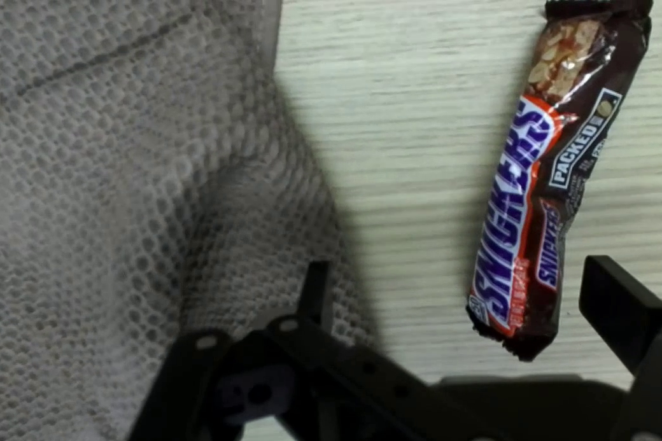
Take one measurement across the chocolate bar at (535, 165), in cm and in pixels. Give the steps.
Physical size ≈ 3.3 cm
Edge pixels: (501, 155), (586, 180)
Apparent size = sqrt((586 - 501)^2 + (180 - 155)^2) = 89 px
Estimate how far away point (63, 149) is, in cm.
16.8
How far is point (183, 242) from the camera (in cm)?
14.9
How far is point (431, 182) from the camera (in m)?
0.183
